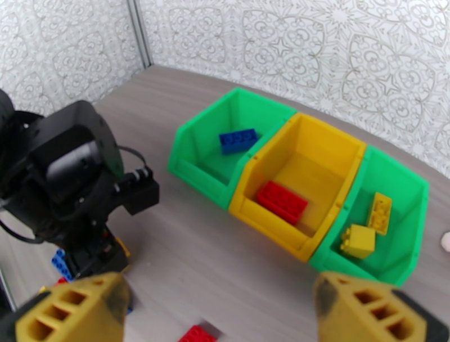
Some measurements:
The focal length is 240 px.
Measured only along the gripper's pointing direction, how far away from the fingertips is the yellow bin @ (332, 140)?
Roughly 0.248 meters
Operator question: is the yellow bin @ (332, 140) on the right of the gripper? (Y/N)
Y
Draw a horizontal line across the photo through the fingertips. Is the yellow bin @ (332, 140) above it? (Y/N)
Y
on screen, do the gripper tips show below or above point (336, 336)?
Above
